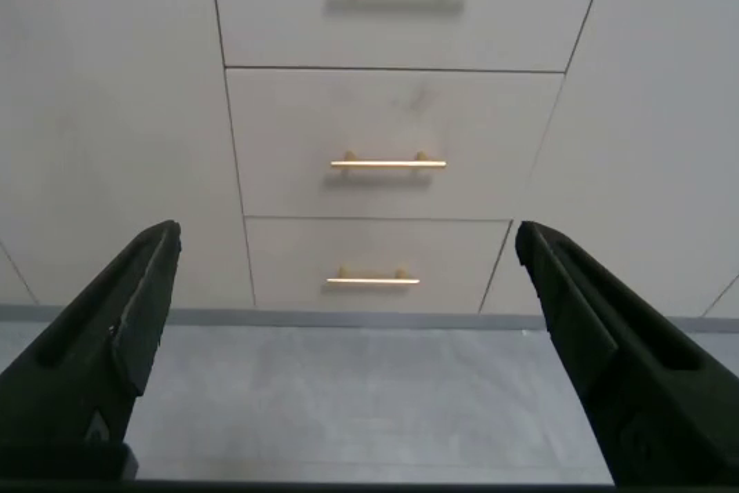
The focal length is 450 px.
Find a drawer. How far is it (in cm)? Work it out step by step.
Position in the image: (466, 118)
Opposite edges: (235, 142), (538, 146)
Apparent size = sqrt((538 - 235)^2 + (146 - 142)^2) = 303 px
True size: about 41.9 cm
Distance = focal length * true size / apparent size = 450 * 41.9 / 303 = 62.2 cm
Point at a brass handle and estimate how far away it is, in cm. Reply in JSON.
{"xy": [346, 163], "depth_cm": 63.3}
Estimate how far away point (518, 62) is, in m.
0.545
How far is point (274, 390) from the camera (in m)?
0.789
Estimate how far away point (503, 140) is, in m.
0.619
